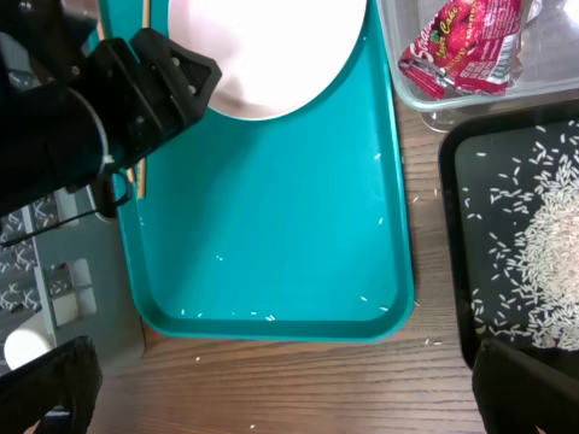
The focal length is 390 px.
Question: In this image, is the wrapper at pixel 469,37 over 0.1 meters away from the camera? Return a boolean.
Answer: True

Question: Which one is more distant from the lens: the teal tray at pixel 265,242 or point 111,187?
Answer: point 111,187

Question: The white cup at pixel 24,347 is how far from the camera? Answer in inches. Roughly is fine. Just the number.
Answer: 15

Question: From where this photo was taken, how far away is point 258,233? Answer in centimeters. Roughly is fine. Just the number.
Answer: 38

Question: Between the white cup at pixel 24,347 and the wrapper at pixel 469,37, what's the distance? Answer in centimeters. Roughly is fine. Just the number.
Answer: 45

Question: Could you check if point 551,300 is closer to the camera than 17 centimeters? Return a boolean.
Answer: False

